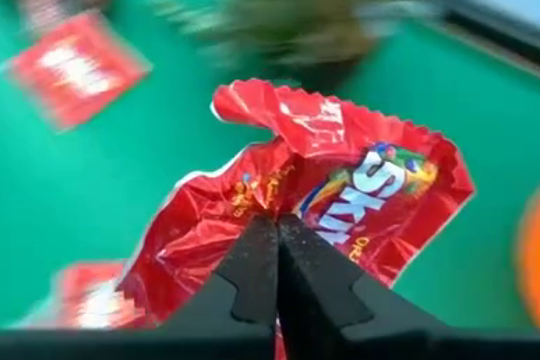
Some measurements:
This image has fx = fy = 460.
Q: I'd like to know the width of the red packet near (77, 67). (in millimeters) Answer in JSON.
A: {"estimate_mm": 79}
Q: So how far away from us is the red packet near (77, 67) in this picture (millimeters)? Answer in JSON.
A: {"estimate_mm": 355}
